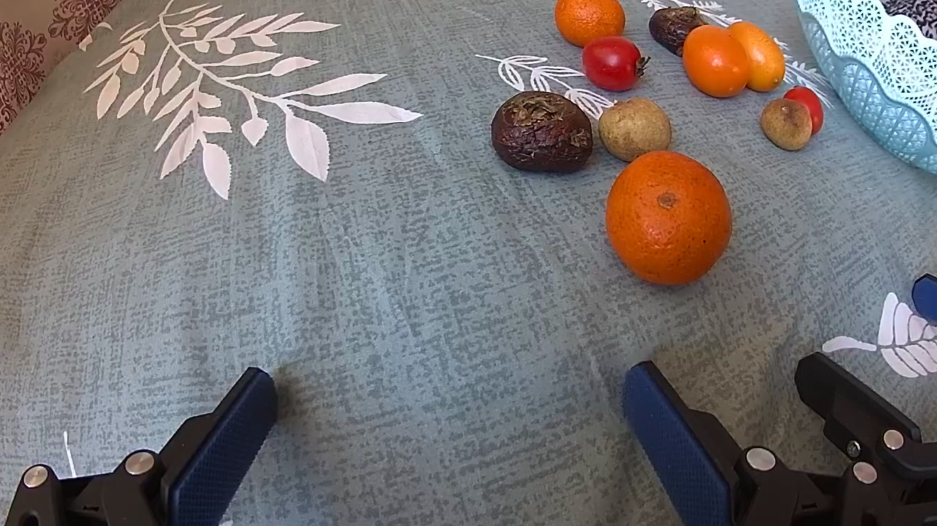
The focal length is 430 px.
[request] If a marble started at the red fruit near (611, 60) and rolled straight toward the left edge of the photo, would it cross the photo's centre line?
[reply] yes
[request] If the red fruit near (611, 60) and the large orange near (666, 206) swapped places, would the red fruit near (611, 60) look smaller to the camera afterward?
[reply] no
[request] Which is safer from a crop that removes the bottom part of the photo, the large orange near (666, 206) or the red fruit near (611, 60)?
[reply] the red fruit
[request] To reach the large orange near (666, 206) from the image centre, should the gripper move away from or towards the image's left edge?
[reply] away from
